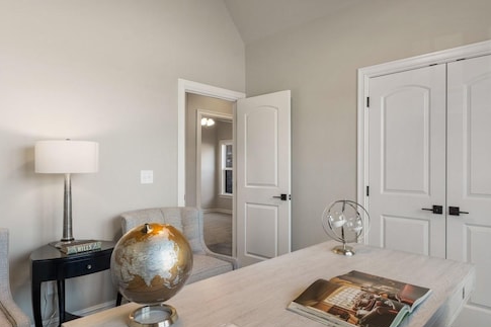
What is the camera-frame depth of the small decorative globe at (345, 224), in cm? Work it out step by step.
Opposite edges: (345, 199), (345, 255)
Real span across the view ≈ 30.1 cm
Span in pixels = 255 - 199 = 56 px
Focal length ≈ 330 px
Depth = focal length * real span / span in pixels = 330 * 30.1 / 56 = 177.4 cm
